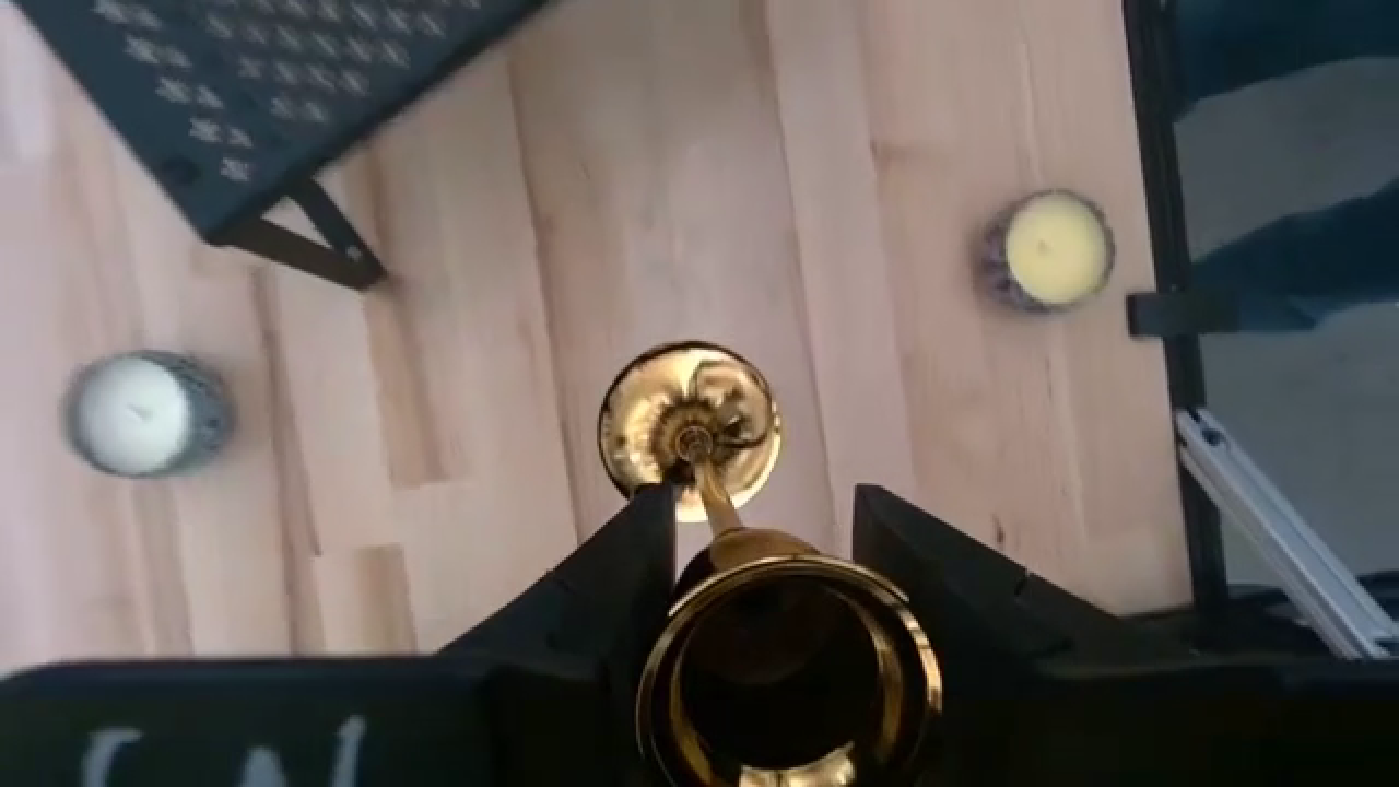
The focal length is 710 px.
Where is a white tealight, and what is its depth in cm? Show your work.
Position in the image: (134, 407)
Endpoints: (74, 410), (192, 422)
Apparent size = √((192 − 74)² + (422 − 410)²) = 119 px
Actual size ≈ 5.3 cm
Depth = focal length × actual size ÷ apparent size = 710 × 5.3 ÷ 119 = 31.6 cm
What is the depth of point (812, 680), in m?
0.089
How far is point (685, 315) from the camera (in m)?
0.379
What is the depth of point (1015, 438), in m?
0.392
